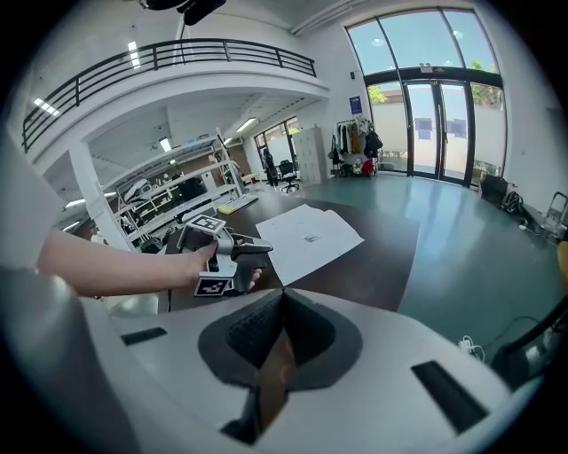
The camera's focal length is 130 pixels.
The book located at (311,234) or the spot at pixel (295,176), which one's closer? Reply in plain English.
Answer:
The book located at (311,234) is closer to the camera.
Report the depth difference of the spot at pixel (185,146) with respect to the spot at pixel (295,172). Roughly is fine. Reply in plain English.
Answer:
Looks like -2.9 metres.
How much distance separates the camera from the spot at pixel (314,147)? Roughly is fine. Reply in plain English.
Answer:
3.6 metres.
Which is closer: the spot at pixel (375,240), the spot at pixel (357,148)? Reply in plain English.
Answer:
The spot at pixel (375,240) is closest.
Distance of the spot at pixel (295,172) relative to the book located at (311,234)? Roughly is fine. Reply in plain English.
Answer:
Around 4.5 metres, point to point.
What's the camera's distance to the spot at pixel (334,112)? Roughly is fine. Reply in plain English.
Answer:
Its depth is about 3.0 metres.
